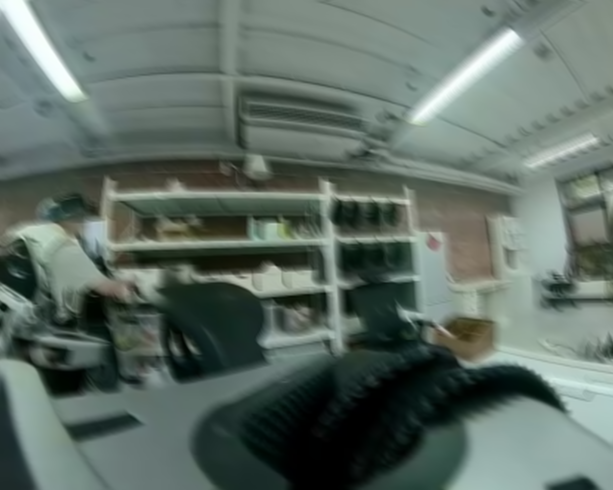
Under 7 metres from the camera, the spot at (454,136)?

yes

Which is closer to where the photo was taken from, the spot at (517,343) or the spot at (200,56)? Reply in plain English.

The spot at (200,56) is nearer the lens.

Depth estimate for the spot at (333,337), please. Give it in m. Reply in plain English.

Approximately 1.94 metres.

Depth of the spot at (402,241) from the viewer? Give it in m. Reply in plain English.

Depth: 2.30 metres.

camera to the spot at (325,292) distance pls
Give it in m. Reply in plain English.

About 2.55 metres.

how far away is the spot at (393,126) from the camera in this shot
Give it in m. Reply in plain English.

About 2.52 metres.

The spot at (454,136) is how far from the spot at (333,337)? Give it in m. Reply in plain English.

Around 3.19 metres.

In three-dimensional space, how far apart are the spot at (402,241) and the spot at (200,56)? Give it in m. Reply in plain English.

Estimated: 2.63 metres.

